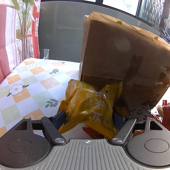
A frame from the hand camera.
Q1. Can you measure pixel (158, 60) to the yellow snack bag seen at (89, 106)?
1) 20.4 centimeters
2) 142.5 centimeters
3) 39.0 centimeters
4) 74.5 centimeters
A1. 1

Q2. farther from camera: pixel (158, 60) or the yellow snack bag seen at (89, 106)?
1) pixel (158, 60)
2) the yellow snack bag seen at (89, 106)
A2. 1

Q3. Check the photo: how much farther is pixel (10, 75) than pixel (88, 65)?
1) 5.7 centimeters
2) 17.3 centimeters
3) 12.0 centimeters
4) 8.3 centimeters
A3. 3

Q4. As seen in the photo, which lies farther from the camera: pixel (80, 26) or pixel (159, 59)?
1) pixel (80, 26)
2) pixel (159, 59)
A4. 1

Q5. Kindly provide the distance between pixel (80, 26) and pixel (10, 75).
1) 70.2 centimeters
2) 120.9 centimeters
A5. 2

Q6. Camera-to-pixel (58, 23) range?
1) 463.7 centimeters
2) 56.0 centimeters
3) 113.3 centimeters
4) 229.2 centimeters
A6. 3

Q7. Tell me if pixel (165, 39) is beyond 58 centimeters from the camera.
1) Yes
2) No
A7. 1

